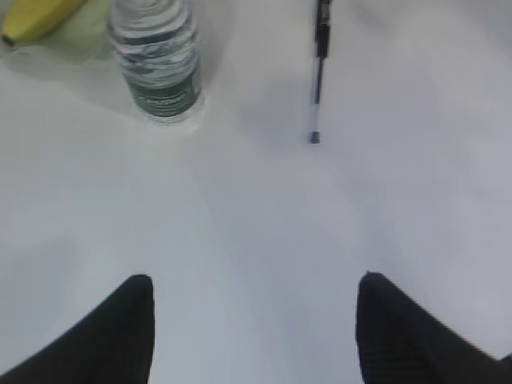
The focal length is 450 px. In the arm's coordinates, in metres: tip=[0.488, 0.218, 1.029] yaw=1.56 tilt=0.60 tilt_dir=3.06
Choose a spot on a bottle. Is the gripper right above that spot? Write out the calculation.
Bottle: at (160, 59)
Where the gripper would land: (237, 297)
Gap right in the image ≈ -0.053 m
Gap up in the image ≈ 0.149 m
Image right, in the arm's axes = (cos(yaw), sin(yaw)) = (cos(1.56), sin(1.56)) = (0.011, 1.000)
Image up, in the arm's axes = (-sin(yaw), cos(yaw)) = (-1.000, 0.011)
Move = gap right × image right + gap up × image up = -0.053 × (0.011, 1.000) + 0.149 × (-1.000, 0.011) = (-0.150, -0.051) m
New position = tip + move = (0.488, 0.218) + (-0.150, -0.051) = (0.338, 0.167) m
Distance to move = √((-0.150)² + (-0.051)²) = 0.158 m
Lined up (within 0.02 m)? 0.158 ≥ 0.02, so no
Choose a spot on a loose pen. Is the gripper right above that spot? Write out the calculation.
Loose pen: at (320, 64)
Where the gripper would land: (237, 297)
Gap right in the image ≈ 0.075 m
Gap up in the image ≈ 0.207 m
Image right, in the arm's axes = (cos(yaw), sin(yaw)) = (cos(1.56), sin(1.56)) = (0.011, 1.000)
Image up, in the arm's axes = (-sin(yaw), cos(yaw)) = (-1.000, 0.011)
Move = gap right × image right + gap up × image up = 0.075 × (0.011, 1.000) + 0.207 × (-1.000, 0.011) = (-0.206, 0.077) m
New position = tip + move = (0.488, 0.218) + (-0.206, 0.077) = (0.282, 0.295) m
Distance to move = √((-0.206)² + 0.077²) = 0.220 m
Lined up (within 0.02 m)? 0.220 ≥ 0.02, so no
